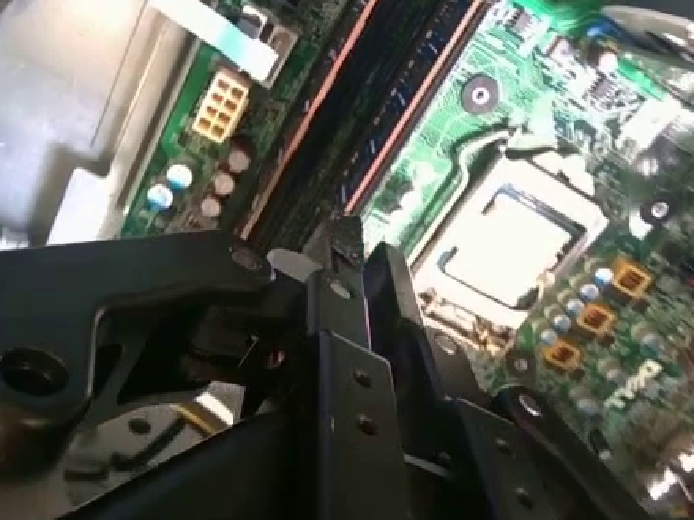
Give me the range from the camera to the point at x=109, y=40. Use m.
0.200 metres
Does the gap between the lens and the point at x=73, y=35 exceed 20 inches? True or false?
false
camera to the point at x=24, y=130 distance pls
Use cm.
21.2 centimetres
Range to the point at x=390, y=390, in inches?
3.6 inches
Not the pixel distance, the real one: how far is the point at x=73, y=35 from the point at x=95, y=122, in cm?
2.8 centimetres
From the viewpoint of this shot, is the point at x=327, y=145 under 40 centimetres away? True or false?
true
